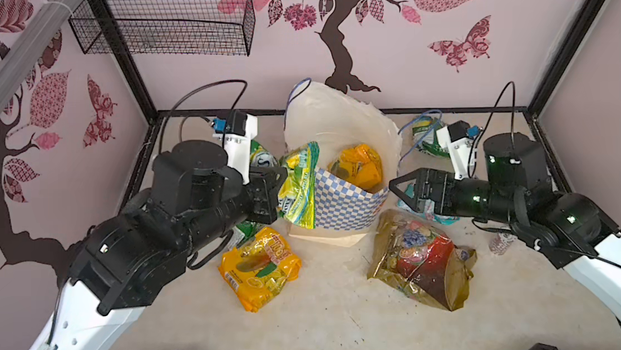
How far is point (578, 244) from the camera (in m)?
0.456
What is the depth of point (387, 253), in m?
0.871
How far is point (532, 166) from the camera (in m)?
0.496
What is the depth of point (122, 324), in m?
0.395
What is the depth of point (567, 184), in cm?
112.6
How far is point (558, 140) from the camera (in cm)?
118.4
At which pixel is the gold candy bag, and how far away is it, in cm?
(410, 253), 87.7 cm
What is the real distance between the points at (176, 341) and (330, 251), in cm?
37.5
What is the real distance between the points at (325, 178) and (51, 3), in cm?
65.2
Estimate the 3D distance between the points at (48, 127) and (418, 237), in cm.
80.3
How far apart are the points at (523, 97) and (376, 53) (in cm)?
50.8
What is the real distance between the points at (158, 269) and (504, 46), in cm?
107.7
